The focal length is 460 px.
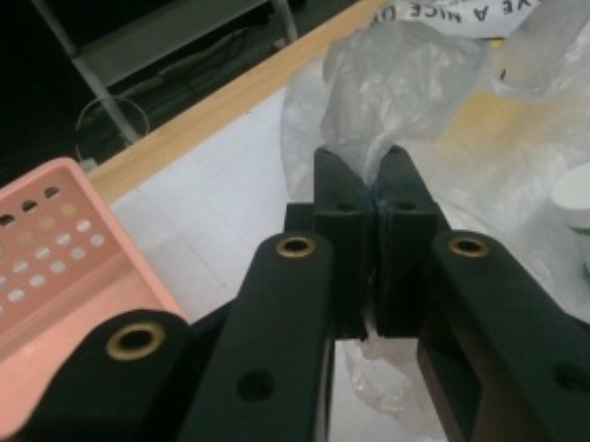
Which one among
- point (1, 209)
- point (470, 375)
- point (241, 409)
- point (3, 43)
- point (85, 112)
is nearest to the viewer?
point (241, 409)

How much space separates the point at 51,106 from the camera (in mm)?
1572

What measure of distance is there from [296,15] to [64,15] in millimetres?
1001

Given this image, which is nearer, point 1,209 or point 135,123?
point 1,209

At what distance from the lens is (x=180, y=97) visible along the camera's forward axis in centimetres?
185.9

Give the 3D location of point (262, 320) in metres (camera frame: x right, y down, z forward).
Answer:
(-0.004, 0.014, 0.064)

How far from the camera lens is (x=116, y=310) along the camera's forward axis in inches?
12.30

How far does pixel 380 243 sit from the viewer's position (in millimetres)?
89

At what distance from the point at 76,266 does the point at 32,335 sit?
51 mm

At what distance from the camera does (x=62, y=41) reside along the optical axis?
1.44 m

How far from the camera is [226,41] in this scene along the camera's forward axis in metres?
1.92

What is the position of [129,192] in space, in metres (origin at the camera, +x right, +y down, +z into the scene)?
(-0.139, -0.024, 0.399)

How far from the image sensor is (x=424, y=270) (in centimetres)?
8.3

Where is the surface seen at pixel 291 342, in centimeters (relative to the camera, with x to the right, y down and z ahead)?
(0.0, 1.6, 6.0)

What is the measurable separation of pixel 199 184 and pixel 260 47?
1.72 metres

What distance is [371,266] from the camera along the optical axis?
93 millimetres

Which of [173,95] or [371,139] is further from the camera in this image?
[173,95]

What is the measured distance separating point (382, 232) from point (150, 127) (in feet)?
5.87

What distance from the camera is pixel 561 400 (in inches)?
1.86

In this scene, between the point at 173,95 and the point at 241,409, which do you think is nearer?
the point at 241,409

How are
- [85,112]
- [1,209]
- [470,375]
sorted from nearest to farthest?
1. [470,375]
2. [1,209]
3. [85,112]

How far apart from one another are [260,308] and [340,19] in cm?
53.3

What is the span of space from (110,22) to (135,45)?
0.355 feet
